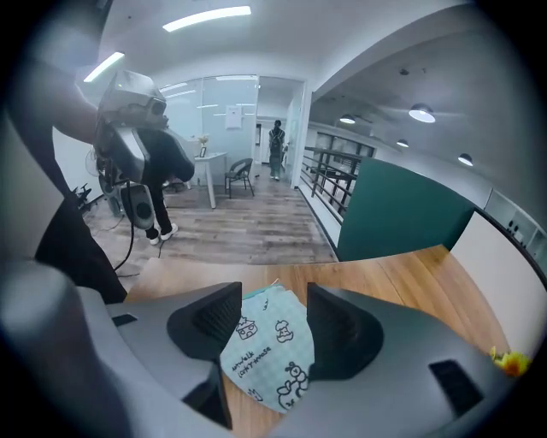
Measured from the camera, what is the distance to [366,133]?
3.560 metres

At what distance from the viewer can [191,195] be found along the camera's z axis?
7.296ft

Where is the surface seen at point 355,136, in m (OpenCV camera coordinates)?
(3.122, -3.192, 3.946)

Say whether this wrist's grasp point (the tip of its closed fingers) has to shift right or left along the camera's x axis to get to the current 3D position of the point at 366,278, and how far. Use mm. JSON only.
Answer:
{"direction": "right", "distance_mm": 192}

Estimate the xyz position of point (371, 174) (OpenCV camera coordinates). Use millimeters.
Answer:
(622, -294, 688)

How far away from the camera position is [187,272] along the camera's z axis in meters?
0.208

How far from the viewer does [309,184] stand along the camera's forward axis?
2891 millimetres

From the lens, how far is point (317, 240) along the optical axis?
1.487m

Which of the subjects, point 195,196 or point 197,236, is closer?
point 197,236

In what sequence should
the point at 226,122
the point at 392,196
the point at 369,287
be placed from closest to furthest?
the point at 369,287, the point at 392,196, the point at 226,122

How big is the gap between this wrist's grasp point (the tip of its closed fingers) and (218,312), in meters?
0.049

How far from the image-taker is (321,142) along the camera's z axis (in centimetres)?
426.8

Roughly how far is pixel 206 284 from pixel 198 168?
2.932 metres

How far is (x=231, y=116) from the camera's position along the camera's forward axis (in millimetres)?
2071

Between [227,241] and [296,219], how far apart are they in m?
0.992

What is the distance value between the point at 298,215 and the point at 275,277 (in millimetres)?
1787

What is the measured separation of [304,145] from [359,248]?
96.25 inches

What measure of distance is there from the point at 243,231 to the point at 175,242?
793mm

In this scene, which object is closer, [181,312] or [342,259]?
[181,312]

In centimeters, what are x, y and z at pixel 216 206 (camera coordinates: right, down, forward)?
(-91.9, -21.2, 195.2)

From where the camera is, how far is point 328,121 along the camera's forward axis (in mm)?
3638

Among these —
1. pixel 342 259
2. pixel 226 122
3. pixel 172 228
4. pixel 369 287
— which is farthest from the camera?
pixel 226 122

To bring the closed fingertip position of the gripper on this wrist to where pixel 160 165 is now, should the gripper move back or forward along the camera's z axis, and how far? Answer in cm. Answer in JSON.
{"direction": "forward", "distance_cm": 2.9}

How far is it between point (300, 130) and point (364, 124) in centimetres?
309.0

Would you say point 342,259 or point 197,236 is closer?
point 342,259

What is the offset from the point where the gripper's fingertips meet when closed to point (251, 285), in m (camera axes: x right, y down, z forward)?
(-0.031, 0.057, 0.094)

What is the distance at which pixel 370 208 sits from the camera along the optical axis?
2.426 ft
